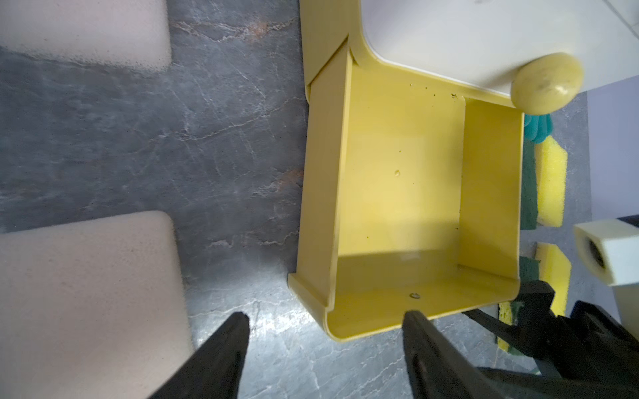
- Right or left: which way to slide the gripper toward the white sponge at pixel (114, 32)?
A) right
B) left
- B) left
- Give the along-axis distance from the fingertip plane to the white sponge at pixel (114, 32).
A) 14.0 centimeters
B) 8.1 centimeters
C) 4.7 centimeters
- B) 8.1 centimeters
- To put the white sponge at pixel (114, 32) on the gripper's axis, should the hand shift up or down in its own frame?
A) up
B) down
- A) up
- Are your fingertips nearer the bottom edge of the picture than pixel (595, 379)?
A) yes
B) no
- B) no
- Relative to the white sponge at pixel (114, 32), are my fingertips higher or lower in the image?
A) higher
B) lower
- B) lower
